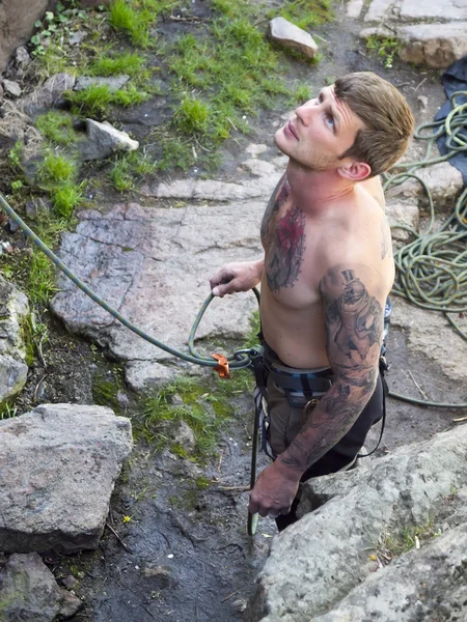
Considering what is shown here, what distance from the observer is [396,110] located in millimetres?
2320

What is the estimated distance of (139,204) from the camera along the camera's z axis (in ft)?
16.5

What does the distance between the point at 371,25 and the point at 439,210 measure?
2.22 meters

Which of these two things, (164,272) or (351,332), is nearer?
(351,332)

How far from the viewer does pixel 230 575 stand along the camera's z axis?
3332 mm

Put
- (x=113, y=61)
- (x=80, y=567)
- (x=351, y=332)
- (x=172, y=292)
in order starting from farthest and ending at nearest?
1. (x=113, y=61)
2. (x=172, y=292)
3. (x=80, y=567)
4. (x=351, y=332)

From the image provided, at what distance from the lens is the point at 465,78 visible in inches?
248

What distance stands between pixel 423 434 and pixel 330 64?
3.50m

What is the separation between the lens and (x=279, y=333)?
274cm

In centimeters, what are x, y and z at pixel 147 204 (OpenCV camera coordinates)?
(-55, -68, 505)

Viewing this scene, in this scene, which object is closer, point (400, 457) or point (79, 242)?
point (400, 457)

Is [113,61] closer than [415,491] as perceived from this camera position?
No

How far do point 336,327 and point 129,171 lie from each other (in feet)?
10.3

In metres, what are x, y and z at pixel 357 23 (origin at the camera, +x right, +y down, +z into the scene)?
(1.08, -2.51, 6.84)

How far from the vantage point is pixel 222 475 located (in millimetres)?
3746

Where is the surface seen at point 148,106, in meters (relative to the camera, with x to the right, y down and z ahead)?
(-0.61, -1.48, 5.69)

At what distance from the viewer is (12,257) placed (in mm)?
4539

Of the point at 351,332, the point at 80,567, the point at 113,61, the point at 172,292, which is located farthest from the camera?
the point at 113,61

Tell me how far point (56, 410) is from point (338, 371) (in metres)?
1.56

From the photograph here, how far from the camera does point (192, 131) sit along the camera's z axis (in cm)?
556

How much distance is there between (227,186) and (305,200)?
9.11ft

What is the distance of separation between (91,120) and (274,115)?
1.39 metres

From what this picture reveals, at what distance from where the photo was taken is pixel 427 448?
2592mm
